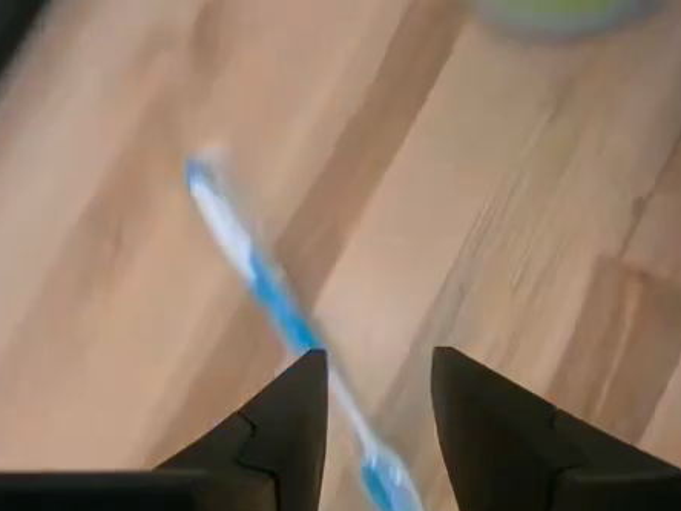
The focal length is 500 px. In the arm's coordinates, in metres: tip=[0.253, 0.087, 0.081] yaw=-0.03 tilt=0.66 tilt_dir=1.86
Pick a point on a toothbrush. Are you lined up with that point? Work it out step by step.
Toothbrush: pixel (388, 485)
Going straight down, the gripper lands at: (421, 390)
Gap right in the image: about -0.014 m
Gap up in the image: about -0.034 m
Image right, in the arm's axes = (cos(yaw), sin(yaw)) = (cos(-0.03), sin(-0.03)) = (1.000, -0.030)
Image up, in the arm's axes = (-sin(yaw), cos(yaw)) = (0.030, 1.000)
Move = gap right * image right + gap up * image up = -0.014 * (1.000, -0.030) + (-0.034) * (0.030, 1.000) = (-0.015, -0.034) m
Goal = tip + move = (0.253, 0.087) + (-0.015, -0.034) = (0.238, 0.053) m
Length of the move = sqrt((-0.015)^2 + (-0.034)^2) = 0.037 m
Lined up (within 0.02 m)? 0.037 >= 0.02, so no
